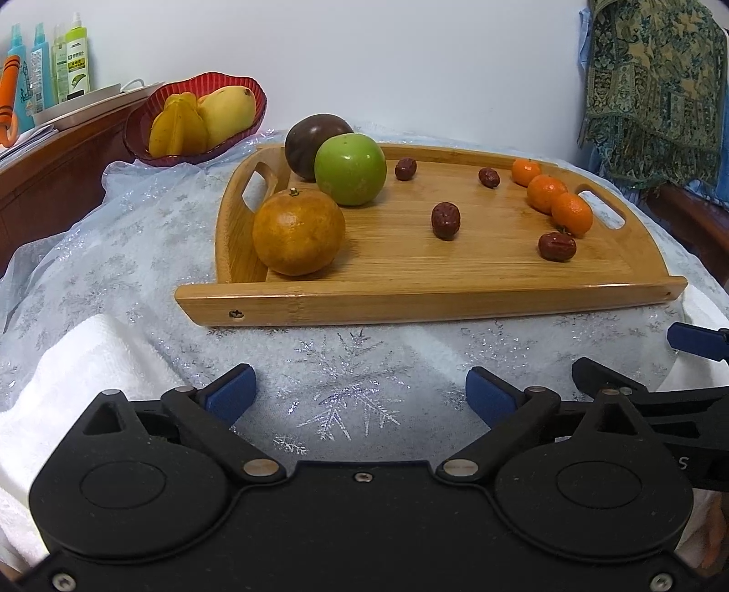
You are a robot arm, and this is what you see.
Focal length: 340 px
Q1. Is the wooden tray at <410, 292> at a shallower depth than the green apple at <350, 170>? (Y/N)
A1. Y.

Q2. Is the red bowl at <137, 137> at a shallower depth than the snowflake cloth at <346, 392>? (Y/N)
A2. N.

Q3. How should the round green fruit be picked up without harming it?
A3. Grip it gently around its sides and lift it slowly so it doesn't bruise or roll.

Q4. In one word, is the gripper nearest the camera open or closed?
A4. Open

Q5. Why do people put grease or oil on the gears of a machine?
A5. It reduces friction and wear so the gears turn smoothly and last longer.

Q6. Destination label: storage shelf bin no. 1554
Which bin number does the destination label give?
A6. Bin no. 1554

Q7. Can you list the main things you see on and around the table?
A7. Tray, assorted fruit, bowl, bottles, cloths

